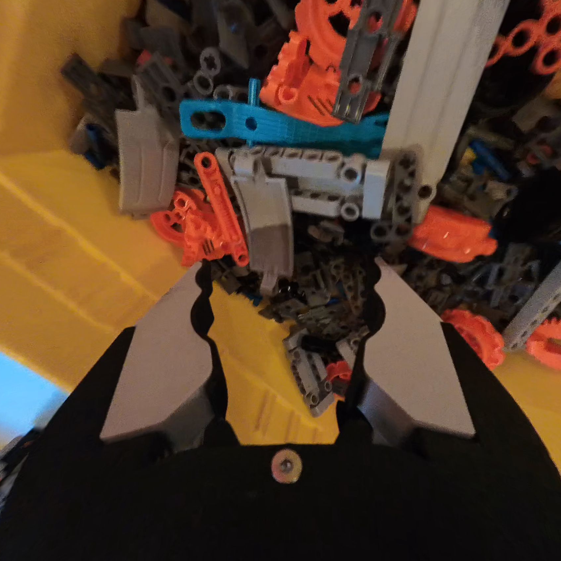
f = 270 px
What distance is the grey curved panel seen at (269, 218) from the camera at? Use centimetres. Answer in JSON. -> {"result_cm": 12.4}
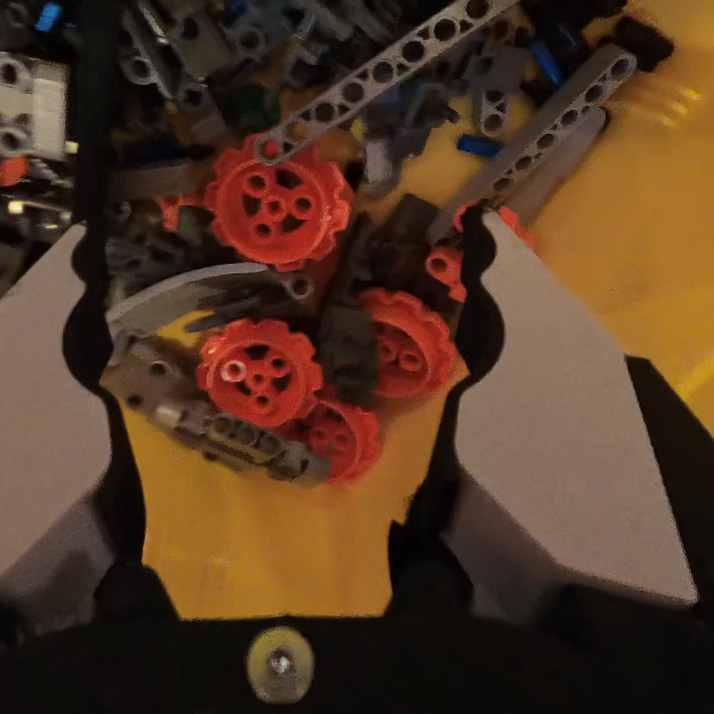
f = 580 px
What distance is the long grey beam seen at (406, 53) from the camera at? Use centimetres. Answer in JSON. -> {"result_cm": 12.9}
